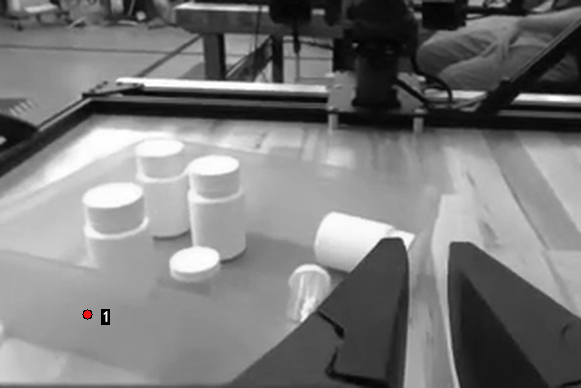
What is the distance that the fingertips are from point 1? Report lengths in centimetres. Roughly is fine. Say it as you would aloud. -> twenty-nine centimetres
